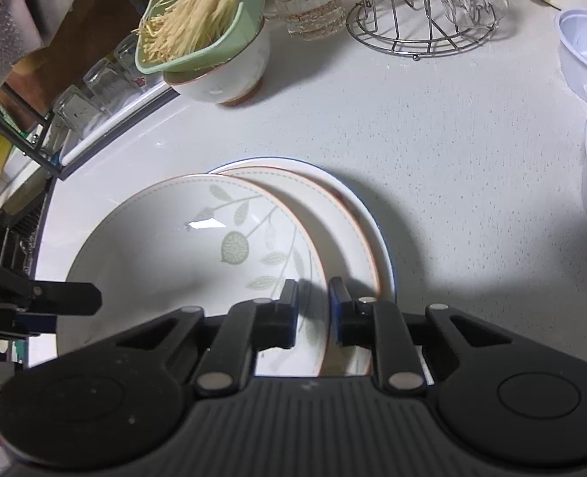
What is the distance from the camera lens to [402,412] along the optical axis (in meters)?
0.05

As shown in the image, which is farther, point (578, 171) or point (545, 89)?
point (545, 89)

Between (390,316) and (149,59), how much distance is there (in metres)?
0.32

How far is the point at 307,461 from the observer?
4.1 centimetres

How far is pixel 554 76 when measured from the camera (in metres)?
0.19

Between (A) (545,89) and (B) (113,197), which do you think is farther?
(B) (113,197)

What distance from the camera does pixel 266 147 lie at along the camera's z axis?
0.902ft

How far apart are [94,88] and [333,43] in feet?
1.16

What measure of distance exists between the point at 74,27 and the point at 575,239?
23.60 inches

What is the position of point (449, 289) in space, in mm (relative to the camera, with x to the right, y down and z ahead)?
(91, 32, 175)

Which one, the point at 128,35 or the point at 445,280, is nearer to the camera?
the point at 445,280

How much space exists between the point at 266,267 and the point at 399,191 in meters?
0.10

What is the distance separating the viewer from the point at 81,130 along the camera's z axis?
16.78 inches

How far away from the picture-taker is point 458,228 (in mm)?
186

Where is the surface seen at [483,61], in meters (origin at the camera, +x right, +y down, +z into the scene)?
(0.172, -0.158, 0.226)

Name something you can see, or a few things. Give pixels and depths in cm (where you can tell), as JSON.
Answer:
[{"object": "white counter", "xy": [438, 148], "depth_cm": 21.3}, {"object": "blue-rimmed plate", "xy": [372, 229]}, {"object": "leaf plate", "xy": [182, 245], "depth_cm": 20.7}, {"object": "orange-rimmed plate", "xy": [346, 218], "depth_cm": 14.6}]

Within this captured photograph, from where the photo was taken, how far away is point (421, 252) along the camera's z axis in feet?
0.62

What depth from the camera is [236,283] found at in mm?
192
